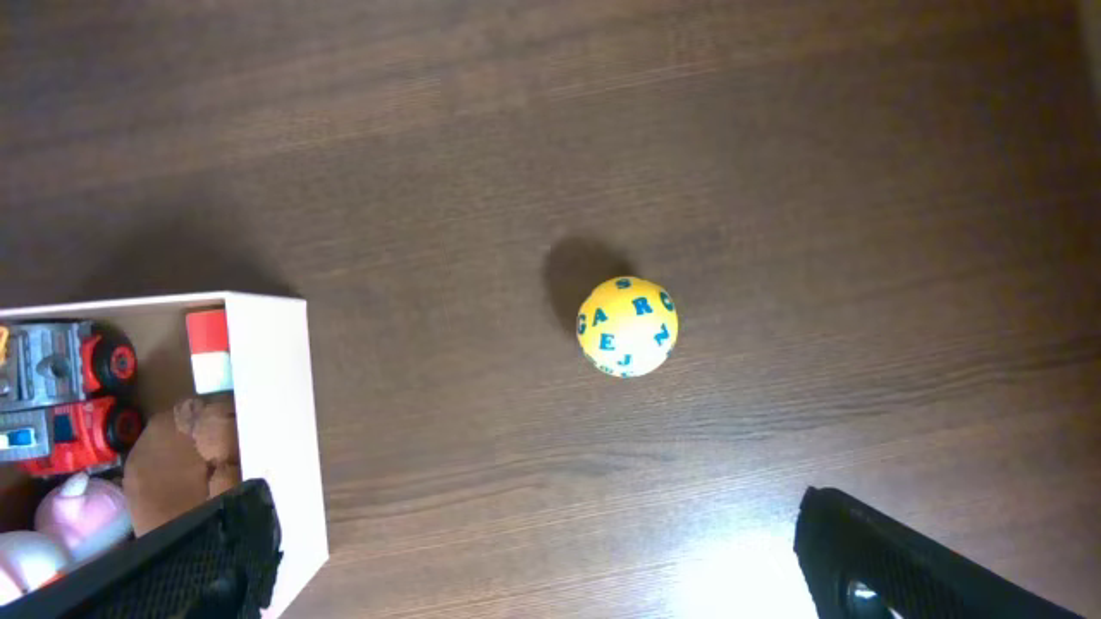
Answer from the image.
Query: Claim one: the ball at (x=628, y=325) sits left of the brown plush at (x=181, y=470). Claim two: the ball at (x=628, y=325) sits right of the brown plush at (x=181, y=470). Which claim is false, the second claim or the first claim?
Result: the first claim
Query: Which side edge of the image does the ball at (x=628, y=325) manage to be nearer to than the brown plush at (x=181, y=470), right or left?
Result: right
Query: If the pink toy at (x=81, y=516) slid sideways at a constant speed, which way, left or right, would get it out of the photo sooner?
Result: left
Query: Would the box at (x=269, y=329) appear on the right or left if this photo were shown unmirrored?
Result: left
